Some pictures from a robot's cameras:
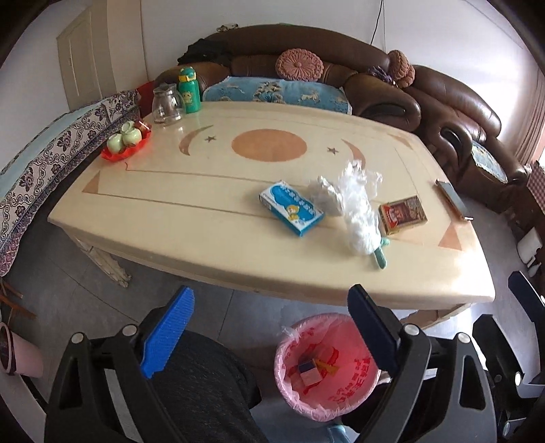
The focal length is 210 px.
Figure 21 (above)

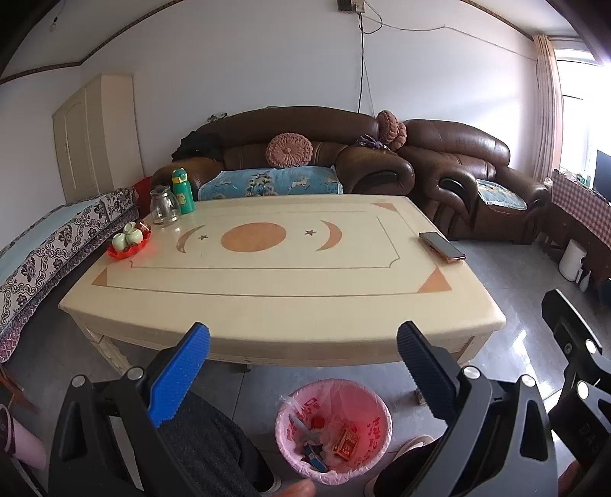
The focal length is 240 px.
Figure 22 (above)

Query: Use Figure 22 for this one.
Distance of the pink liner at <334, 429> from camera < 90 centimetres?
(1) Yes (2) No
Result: (1) Yes
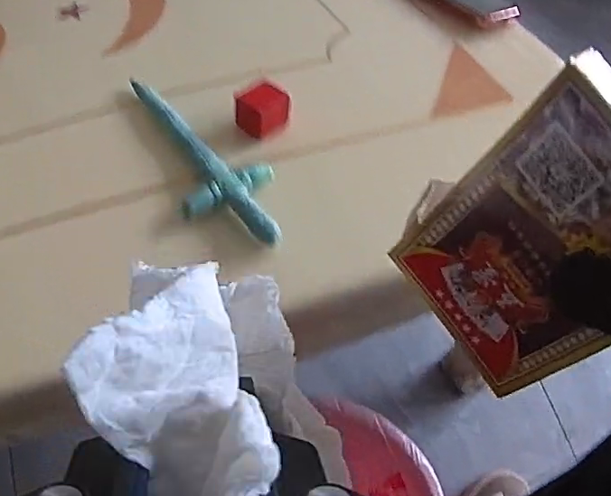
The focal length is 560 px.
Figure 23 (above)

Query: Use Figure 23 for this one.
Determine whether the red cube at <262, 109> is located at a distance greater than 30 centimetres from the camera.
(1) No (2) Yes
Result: (2) Yes
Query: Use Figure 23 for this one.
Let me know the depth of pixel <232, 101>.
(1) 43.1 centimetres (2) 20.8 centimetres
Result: (1) 43.1 centimetres
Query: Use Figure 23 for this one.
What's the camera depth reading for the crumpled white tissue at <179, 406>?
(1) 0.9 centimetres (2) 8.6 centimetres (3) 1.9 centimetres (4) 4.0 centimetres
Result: (2) 8.6 centimetres
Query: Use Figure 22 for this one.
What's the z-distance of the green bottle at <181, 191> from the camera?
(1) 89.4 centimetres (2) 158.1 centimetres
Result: (1) 89.4 centimetres
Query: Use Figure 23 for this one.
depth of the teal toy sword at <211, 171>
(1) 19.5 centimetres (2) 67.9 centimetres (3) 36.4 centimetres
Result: (3) 36.4 centimetres
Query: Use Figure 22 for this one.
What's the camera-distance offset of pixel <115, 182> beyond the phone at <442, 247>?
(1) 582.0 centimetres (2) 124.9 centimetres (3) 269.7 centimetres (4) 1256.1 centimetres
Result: (2) 124.9 centimetres
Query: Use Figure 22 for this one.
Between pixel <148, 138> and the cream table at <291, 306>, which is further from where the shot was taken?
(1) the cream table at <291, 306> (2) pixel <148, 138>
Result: (2) pixel <148, 138>
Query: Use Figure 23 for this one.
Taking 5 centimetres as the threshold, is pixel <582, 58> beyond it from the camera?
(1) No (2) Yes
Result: (2) Yes
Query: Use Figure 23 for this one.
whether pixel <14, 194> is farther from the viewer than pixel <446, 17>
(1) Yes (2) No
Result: (2) No
